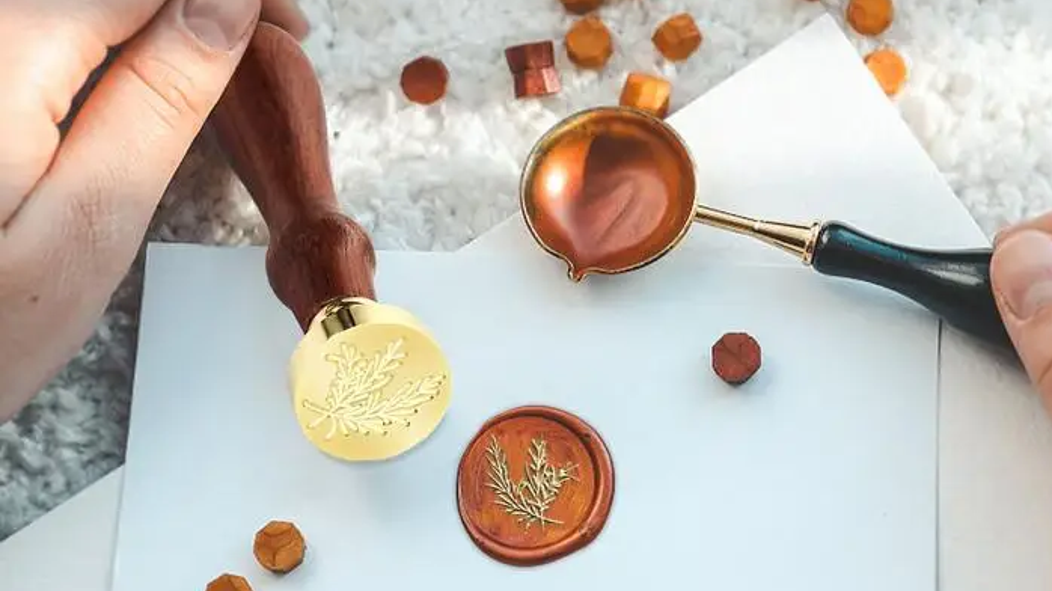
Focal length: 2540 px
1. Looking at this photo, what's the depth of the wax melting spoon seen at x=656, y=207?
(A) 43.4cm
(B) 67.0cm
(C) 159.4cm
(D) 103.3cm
A
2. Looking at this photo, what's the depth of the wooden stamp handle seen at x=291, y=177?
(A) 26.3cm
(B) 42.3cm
B
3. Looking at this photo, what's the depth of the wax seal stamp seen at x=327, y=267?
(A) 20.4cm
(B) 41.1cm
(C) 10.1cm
B
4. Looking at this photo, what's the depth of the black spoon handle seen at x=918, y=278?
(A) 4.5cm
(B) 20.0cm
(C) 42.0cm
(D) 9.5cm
C
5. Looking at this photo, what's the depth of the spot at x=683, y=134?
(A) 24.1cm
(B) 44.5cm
B
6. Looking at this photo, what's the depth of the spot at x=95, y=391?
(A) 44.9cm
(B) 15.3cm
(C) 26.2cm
A
